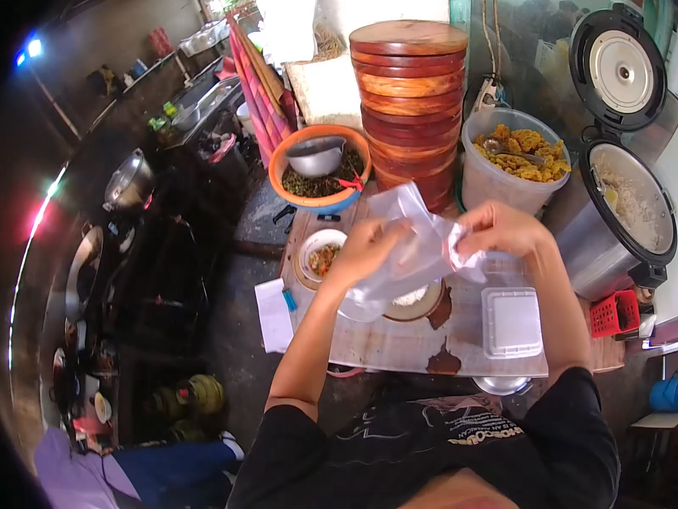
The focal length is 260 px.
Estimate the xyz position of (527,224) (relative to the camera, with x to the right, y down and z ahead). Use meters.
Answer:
(0.234, -0.039, 0.262)

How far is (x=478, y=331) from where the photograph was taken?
1.982 feet

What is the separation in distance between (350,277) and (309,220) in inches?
22.61

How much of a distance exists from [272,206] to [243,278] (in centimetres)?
58.7

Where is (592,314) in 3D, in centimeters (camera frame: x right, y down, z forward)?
(73.9, 17.6, 47.5)

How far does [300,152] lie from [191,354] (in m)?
1.529

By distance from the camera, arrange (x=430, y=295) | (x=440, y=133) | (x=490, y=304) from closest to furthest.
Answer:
(x=440, y=133)
(x=490, y=304)
(x=430, y=295)

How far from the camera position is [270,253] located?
1839 mm

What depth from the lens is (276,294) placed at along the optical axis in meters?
0.777

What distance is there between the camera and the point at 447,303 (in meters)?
0.649

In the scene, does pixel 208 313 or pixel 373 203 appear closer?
pixel 373 203

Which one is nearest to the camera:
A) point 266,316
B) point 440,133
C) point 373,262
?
point 373,262

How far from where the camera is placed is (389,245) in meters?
0.321

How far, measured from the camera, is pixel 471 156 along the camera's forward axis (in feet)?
1.747

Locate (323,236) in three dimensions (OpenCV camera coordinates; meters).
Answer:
(-0.045, -0.052, 0.764)

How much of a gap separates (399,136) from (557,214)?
49.1 centimetres

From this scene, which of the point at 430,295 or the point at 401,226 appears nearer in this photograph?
the point at 401,226

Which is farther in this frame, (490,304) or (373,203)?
(490,304)

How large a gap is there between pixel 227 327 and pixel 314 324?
1.490 m

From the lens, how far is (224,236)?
1.845 meters

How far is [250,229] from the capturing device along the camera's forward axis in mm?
1867

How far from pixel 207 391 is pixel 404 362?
49.68 inches

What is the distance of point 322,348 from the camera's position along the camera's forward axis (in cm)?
34.9
